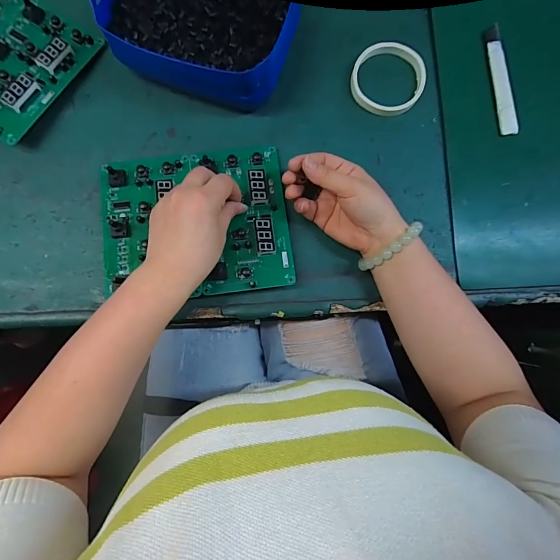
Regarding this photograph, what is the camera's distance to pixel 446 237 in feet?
1.42

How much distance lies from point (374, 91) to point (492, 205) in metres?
0.20

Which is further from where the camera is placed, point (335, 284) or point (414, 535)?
point (335, 284)

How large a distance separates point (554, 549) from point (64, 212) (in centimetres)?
49.5

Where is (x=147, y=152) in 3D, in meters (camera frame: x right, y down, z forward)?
(-0.155, -0.149, 0.423)

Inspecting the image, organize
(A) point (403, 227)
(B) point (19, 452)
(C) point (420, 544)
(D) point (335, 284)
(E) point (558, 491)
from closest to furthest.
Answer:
1. (C) point (420, 544)
2. (E) point (558, 491)
3. (B) point (19, 452)
4. (A) point (403, 227)
5. (D) point (335, 284)

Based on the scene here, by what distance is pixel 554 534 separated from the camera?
17.7cm

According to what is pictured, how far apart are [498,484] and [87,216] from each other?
1.461ft

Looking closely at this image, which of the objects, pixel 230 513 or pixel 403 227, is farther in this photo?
pixel 403 227

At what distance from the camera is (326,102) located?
44.2cm

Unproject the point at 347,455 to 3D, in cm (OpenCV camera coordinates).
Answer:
(4.2, 10.9, 22.4)

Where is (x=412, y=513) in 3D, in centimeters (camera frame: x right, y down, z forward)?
(7.0, 12.4, 19.2)

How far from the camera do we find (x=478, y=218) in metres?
0.43

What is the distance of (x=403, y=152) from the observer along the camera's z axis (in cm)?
44.1

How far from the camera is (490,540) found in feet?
0.58

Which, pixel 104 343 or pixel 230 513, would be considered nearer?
pixel 230 513

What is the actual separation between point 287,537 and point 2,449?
0.775 ft

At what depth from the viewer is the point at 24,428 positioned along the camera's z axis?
0.930 ft

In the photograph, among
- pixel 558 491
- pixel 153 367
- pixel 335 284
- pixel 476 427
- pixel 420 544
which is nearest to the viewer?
pixel 420 544

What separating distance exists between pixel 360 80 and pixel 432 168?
0.452 ft

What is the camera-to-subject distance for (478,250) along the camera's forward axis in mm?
427

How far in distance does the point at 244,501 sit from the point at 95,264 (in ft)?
1.03

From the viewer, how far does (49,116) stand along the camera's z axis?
16.44 inches
